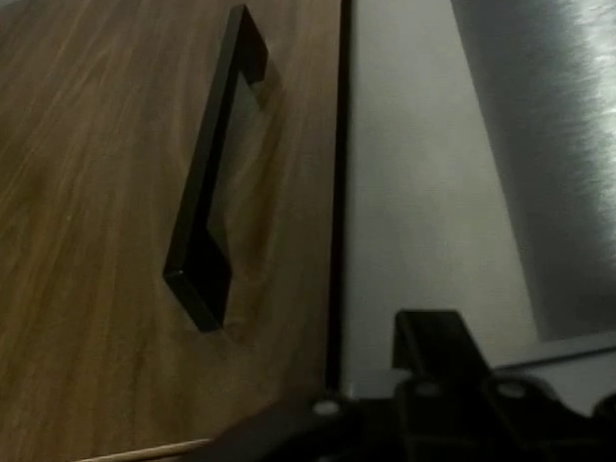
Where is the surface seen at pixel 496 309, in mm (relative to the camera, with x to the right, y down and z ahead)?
(57, 24, 221)

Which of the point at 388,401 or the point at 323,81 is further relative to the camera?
the point at 323,81

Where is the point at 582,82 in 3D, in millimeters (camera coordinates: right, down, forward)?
(105, -56, 285)

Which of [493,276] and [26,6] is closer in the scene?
[493,276]

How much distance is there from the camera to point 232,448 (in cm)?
10.6

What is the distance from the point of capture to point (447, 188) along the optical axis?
0.887 feet

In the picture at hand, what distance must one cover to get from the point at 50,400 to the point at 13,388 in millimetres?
25

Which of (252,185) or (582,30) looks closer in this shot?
(582,30)

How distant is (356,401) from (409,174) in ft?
0.56

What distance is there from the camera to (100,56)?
55.8cm

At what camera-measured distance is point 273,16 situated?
48.8cm

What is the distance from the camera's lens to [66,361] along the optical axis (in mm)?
309

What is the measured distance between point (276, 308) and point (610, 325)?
127 mm

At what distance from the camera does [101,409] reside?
0.28m

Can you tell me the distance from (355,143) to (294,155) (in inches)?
2.11

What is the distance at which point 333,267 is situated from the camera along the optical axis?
289 mm

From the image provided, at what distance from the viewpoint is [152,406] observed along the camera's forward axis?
0.887 feet
